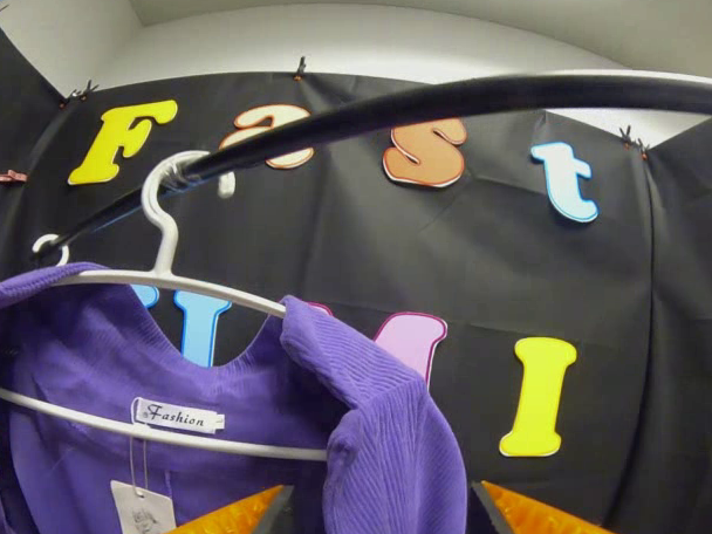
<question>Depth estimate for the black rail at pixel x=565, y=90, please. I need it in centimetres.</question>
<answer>11.0 centimetres.</answer>
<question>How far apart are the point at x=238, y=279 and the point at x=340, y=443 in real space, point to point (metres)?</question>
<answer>0.656 metres.</answer>
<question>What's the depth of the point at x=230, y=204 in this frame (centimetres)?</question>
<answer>79.6 centimetres.</answer>
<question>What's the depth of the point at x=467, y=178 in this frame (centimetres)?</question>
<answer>85.7 centimetres.</answer>
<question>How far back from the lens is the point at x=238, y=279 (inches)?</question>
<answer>29.3 inches.</answer>
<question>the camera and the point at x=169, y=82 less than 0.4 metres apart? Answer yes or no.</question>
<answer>No.</answer>
